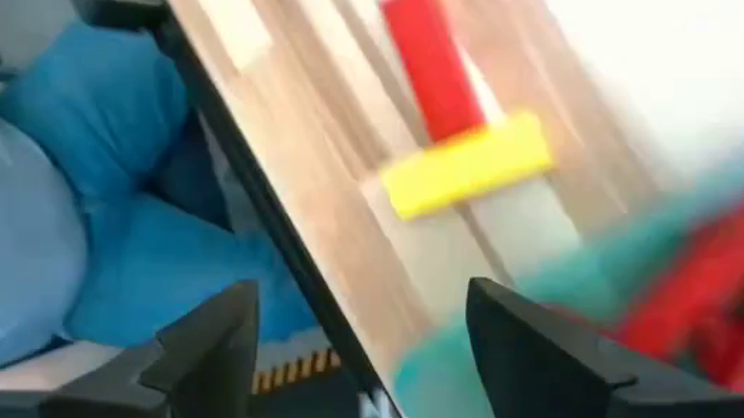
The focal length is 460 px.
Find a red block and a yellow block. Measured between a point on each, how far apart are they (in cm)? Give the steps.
Red block: at (413, 12), depth ≈ 21.2 cm
Yellow block: at (485, 160), depth ≈ 20.9 cm
Offset across the image ≈ 7.7 cm
Depth offset = 21.2 − 20.9 = 0.3 cm
Distance = √(offset across the image² + depth offset²) = √(7.7² + 0.3²) = 7.7 cm
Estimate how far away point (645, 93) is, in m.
0.184
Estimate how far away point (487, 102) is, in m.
0.217
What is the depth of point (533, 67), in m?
0.203
